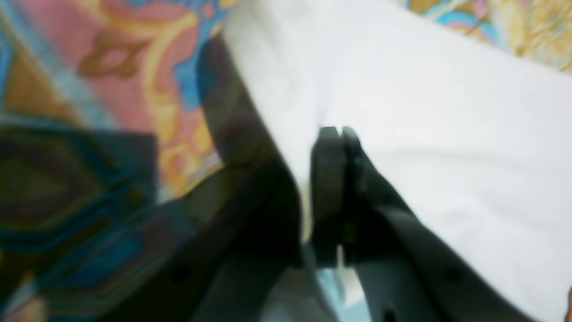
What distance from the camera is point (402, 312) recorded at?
69mm

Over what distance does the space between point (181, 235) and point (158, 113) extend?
4.1 centimetres

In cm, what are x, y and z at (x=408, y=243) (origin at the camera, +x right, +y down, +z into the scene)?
(2.7, 1.8, 6.9)

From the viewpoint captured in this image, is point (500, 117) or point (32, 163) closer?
point (32, 163)

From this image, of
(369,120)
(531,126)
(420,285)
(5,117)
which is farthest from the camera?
(531,126)

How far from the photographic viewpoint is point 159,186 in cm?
11.3

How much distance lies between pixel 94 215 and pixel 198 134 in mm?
40

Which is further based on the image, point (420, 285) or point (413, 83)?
point (413, 83)

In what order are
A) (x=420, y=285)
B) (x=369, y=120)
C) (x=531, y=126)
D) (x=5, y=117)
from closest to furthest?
(x=420, y=285)
(x=5, y=117)
(x=369, y=120)
(x=531, y=126)

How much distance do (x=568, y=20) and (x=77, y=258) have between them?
0.28 metres

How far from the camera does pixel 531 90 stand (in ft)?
0.54

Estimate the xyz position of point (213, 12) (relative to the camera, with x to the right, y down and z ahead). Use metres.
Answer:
(-0.024, -0.050, 0.116)

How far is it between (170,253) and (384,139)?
3.65 inches

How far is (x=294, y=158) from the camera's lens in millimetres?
103

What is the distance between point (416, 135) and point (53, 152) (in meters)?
0.13

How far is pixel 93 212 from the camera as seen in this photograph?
10.7 centimetres

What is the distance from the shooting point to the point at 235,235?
75 mm

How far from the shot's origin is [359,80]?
0.13 metres

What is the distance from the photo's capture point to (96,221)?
10.7 centimetres

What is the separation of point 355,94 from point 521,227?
0.422 ft

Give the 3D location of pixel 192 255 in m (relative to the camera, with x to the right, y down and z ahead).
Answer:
(-0.019, 0.020, 0.071)

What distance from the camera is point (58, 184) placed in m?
0.10

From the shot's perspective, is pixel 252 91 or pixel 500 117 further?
pixel 500 117
